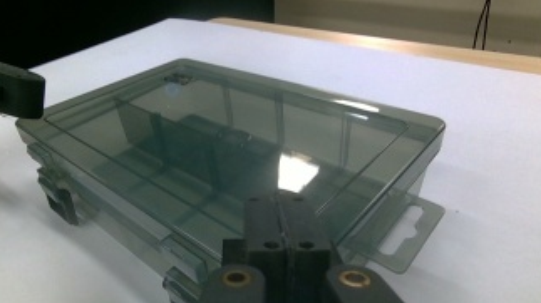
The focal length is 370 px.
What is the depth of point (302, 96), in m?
0.219
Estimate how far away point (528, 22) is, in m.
1.135
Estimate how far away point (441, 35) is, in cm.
128.4
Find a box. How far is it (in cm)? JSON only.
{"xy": [300, 138], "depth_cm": 23.5}
